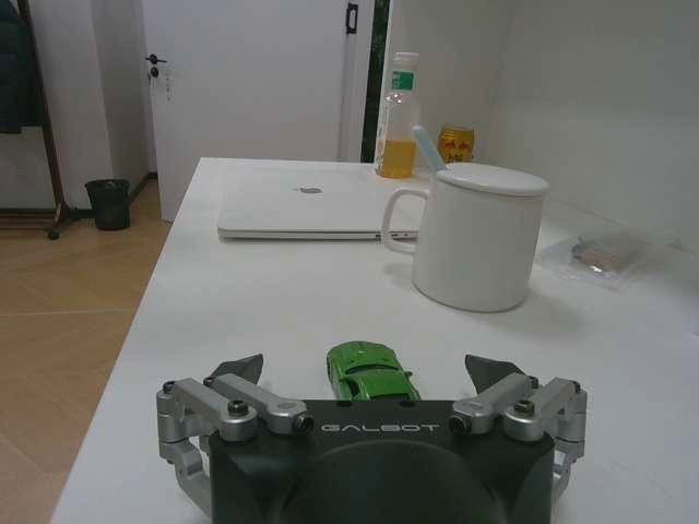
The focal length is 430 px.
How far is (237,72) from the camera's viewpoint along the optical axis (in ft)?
6.995

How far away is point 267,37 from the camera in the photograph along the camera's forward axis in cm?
206.0

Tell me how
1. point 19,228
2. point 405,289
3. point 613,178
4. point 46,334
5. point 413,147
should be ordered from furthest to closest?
1. point 19,228
2. point 46,334
3. point 413,147
4. point 613,178
5. point 405,289

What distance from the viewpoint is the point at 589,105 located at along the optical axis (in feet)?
2.082

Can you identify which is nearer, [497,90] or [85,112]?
[497,90]

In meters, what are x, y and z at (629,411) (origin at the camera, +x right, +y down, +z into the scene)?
(0.155, 0.079, 0.231)

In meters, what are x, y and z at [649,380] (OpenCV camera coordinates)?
(0.185, 0.070, 0.258)

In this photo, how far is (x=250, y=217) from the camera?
0.455m

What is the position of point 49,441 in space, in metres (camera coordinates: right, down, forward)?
(-0.696, 0.416, 1.000)

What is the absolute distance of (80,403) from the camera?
1.122 metres

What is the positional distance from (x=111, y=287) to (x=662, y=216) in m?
1.808

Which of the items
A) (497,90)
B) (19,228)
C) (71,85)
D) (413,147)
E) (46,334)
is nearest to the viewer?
(413,147)

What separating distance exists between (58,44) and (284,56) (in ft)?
3.588

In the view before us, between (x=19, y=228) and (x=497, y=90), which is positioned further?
(x=19, y=228)

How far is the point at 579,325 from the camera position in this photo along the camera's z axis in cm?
31.5

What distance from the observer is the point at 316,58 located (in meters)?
2.090

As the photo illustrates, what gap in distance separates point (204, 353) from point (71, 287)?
1.793 meters

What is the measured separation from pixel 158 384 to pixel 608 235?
47.1cm

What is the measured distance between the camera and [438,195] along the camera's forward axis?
1.037ft

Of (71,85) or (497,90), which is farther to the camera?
(71,85)

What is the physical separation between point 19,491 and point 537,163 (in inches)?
47.49

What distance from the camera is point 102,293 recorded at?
1688mm

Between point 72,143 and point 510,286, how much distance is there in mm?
2572
